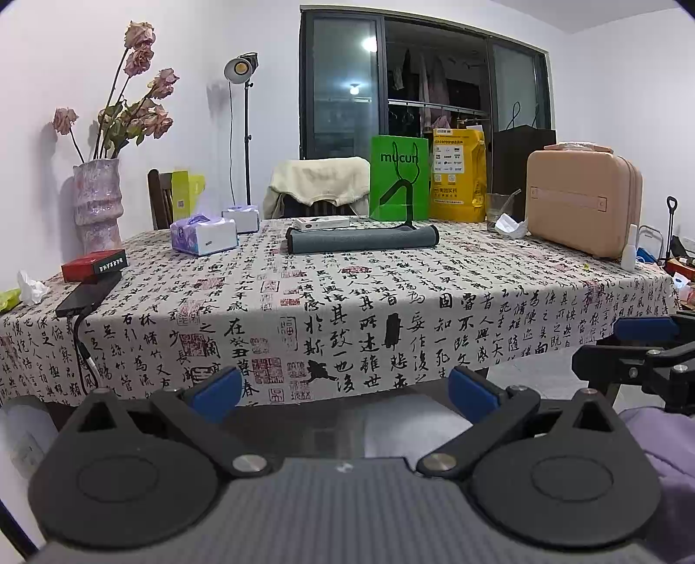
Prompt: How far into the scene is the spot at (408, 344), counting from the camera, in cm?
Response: about 37.8 centimeters

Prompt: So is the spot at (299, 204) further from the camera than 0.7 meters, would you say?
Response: yes

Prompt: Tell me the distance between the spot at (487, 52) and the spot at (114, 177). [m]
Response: about 3.017 meters

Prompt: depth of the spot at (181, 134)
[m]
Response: about 1.305 meters

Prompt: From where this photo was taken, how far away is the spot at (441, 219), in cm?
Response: about 102.1 centimeters

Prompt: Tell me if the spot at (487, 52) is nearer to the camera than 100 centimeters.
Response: no

